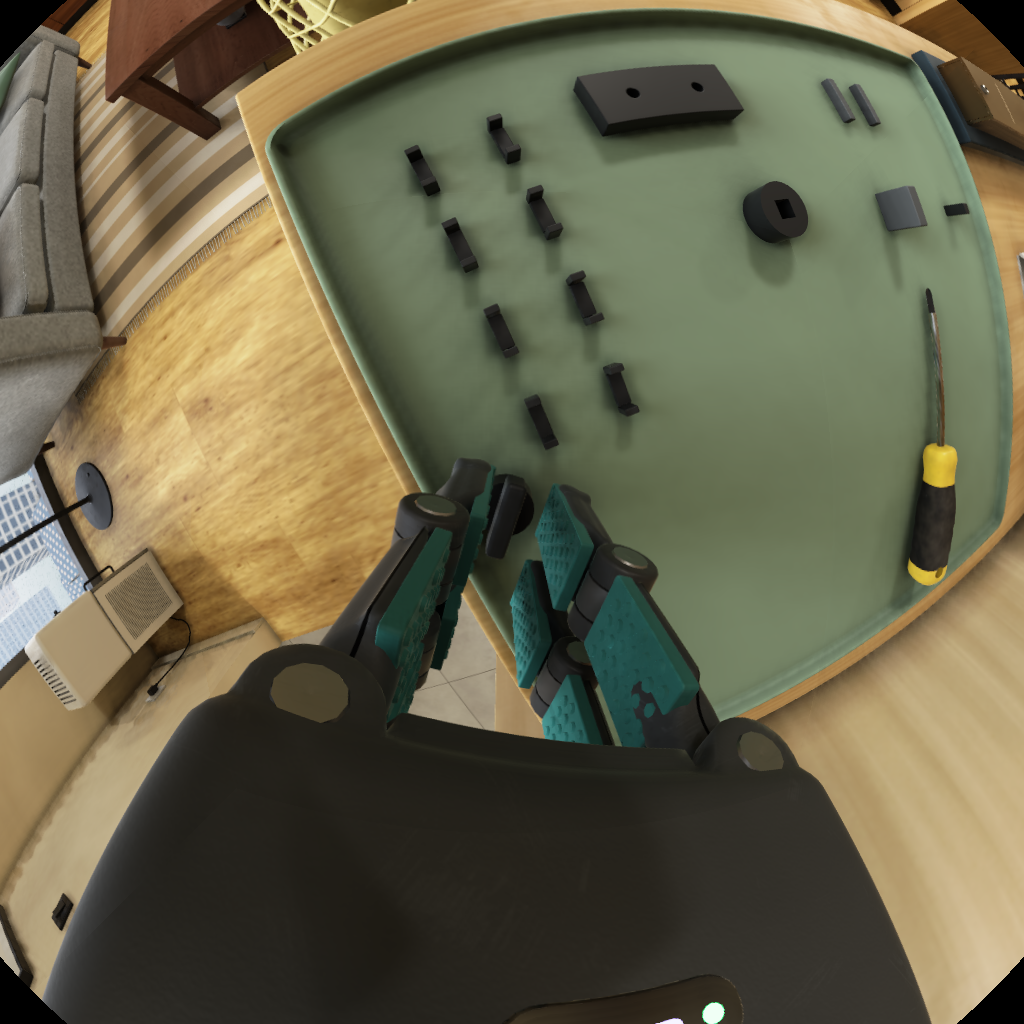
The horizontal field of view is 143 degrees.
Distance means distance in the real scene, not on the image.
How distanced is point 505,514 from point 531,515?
0.020 meters

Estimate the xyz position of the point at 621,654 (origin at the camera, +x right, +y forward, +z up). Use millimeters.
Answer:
(21, 74, -28)

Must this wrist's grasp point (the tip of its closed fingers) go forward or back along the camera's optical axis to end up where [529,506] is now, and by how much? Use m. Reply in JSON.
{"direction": "forward", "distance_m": 0.042}

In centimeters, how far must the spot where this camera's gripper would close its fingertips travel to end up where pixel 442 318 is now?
10.2

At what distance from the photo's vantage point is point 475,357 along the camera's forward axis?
159 millimetres

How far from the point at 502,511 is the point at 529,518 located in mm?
21

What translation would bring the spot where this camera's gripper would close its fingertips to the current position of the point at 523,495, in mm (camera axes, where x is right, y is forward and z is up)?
(7, 24, 22)

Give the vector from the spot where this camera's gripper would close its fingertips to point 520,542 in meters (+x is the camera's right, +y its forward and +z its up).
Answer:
(0.007, 0.062, 0.002)

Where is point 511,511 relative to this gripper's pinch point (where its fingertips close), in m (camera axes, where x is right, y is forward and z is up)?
(0.002, 0.026, 0.016)

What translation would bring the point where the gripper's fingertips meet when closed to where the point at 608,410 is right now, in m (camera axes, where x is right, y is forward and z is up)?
(0.044, 0.040, 0.060)

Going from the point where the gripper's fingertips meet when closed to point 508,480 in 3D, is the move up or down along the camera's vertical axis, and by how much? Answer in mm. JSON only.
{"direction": "up", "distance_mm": 28}

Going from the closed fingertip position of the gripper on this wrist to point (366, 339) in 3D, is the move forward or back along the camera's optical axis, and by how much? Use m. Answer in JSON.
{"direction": "forward", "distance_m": 0.025}

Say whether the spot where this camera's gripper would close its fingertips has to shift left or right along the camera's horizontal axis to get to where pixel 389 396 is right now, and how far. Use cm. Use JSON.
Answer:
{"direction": "left", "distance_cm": 4.8}

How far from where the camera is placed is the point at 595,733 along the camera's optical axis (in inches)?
3.09

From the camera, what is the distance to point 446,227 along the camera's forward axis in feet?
0.422

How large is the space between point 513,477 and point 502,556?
3.2 cm

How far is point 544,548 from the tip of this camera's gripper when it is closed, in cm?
1.4

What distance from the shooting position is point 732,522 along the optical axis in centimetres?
18.9

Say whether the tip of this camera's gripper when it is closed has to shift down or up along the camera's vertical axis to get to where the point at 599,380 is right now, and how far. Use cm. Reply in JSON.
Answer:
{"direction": "up", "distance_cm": 7.1}

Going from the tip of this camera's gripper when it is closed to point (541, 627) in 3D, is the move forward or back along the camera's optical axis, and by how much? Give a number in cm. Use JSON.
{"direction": "back", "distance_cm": 1.8}
